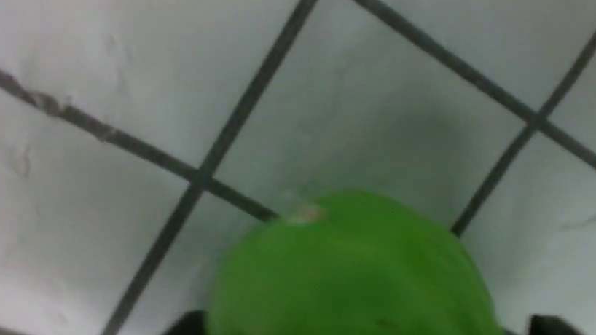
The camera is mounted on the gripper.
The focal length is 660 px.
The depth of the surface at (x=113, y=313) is 11.9 centimetres.
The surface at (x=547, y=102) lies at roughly 12.2 centimetres from the camera.
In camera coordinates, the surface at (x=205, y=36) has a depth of 10.8 centimetres.
